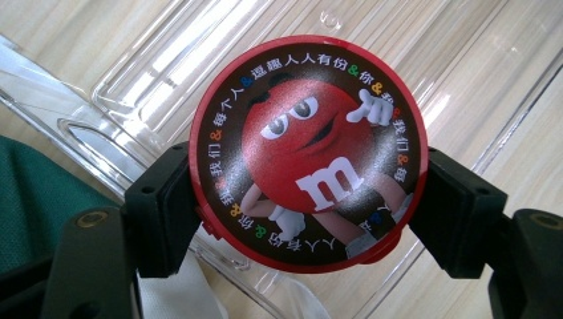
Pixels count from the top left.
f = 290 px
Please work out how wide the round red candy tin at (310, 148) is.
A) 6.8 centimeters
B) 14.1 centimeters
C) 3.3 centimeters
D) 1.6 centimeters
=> A
